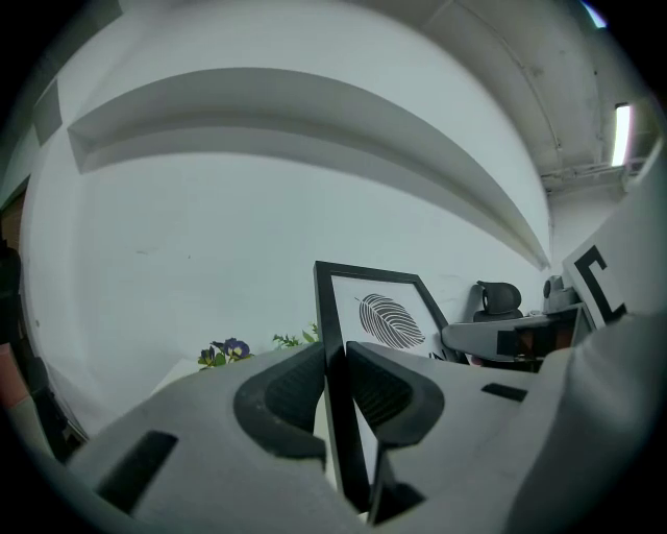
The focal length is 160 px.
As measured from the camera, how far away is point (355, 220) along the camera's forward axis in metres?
0.45

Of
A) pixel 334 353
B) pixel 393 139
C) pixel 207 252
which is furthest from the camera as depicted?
pixel 393 139

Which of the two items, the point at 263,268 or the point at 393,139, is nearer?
the point at 263,268

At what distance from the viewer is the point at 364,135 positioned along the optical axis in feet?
1.41

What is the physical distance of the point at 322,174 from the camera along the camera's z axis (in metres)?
0.41

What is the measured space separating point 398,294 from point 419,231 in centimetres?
45.5

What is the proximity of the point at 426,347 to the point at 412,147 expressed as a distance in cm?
61.3

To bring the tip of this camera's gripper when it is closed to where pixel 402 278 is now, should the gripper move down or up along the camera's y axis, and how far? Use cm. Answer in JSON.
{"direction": "up", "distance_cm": 3.7}

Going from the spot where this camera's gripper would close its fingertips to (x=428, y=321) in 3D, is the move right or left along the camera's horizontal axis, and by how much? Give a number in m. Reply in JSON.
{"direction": "right", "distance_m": 0.096}

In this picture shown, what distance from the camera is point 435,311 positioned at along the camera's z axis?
16.0 cm

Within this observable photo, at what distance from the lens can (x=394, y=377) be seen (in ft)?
0.20

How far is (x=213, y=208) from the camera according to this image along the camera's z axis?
33.2 cm

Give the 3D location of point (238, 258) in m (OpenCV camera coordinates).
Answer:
(-0.242, -0.019, 0.359)

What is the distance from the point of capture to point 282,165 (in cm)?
37.7

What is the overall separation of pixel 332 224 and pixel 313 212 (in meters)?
0.06

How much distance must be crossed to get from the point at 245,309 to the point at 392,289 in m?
0.37

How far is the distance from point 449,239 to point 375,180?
0.41m

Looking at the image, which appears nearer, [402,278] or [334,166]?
[402,278]

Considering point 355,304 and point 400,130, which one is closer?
point 355,304

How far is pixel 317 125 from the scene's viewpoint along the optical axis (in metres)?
0.40

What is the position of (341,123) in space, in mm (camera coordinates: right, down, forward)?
(20, -441, 390)

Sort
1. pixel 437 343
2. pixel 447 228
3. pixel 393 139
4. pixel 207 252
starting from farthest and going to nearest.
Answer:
pixel 447 228
pixel 393 139
pixel 207 252
pixel 437 343

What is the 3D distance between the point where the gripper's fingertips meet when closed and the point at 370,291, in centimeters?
6.3

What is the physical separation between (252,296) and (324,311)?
31.7 centimetres

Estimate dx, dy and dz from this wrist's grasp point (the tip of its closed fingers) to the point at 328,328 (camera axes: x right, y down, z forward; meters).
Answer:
(-0.013, -0.003, 0.013)

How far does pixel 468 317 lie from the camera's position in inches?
26.58

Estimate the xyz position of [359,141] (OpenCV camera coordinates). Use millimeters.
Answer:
(80, -413, 439)
